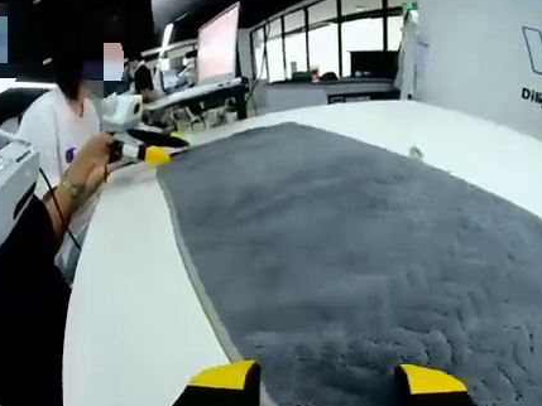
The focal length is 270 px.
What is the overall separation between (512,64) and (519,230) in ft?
8.565

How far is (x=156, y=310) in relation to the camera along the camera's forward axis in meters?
0.179

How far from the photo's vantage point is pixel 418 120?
0.651 meters

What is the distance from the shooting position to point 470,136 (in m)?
0.501

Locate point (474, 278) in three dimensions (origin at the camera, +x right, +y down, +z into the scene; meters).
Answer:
(0.148, 0.051, 0.149)

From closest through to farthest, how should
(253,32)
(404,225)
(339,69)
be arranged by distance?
(404,225) → (339,69) → (253,32)

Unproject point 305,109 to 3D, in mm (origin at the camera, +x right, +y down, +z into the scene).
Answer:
(106, -328, 884)

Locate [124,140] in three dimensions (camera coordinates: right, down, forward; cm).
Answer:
(-28.5, -12.8, 45.3)

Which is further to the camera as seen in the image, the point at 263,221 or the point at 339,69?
the point at 339,69

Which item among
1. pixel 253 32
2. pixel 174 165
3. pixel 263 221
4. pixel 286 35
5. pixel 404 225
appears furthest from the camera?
pixel 253 32

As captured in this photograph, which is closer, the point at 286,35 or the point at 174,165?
the point at 174,165

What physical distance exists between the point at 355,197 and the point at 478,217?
0.136 m

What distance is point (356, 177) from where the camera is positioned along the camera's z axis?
0.324m

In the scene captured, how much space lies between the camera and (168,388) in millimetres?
121

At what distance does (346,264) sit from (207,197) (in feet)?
0.682

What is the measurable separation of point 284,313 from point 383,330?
2.47 inches

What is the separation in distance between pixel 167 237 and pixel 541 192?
0.520m

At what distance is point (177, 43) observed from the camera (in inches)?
211.25

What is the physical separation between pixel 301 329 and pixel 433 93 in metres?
2.932

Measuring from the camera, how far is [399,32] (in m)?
2.892

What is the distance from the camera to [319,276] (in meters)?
0.183

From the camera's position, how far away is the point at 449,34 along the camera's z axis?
184.0 centimetres
